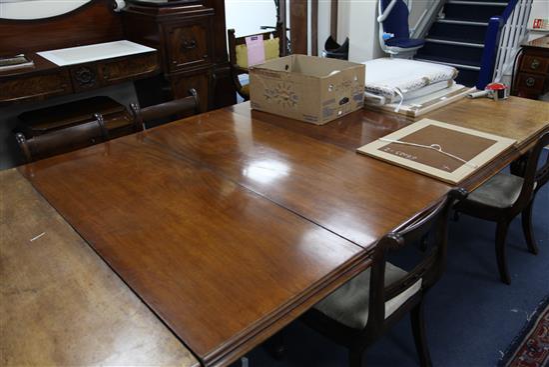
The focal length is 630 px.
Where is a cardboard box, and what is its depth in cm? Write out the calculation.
Position in the image: (307, 88)
Opposite edges: (250, 86), (363, 89)
Span in pixels = √((363 − 250)² + (89 − 86)²) = 113 px
True span ≈ 46.3 cm
Distance from the camera = focal length × true span / span in pixels = 630 × 46.3 / 113 = 258.1 cm
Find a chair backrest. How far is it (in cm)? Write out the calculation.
Position in the image: (423, 268)
Opposite edges: (368, 328), (460, 188)
Span in pixels = √((460 − 368)² + (328 − 188)²) = 168 px
True span ≈ 49.2 cm
Distance from the camera = focal length × true span / span in pixels = 630 × 49.2 / 168 = 184.5 cm
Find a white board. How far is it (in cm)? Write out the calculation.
Position in the image: (94, 52)
Opposite edges: (38, 54), (153, 48)
Span in pixels = √((153 − 38)² + (54 − 48)²) = 115 px
True span ≈ 59.7 cm
Distance from the camera = focal length × true span / span in pixels = 630 × 59.7 / 115 = 327.1 cm
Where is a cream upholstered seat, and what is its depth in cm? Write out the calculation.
Position in the image: (359, 296)
Opposite edges: (321, 312), (420, 279)
Span in pixels = √((420 − 321)² + (312 − 279)²) = 104 px
True span ≈ 33.2 cm
Distance from the camera = focal length × true span / span in pixels = 630 × 33.2 / 104 = 201.1 cm
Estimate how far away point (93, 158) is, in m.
2.29
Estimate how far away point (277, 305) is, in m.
1.60
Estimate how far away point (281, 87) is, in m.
2.57
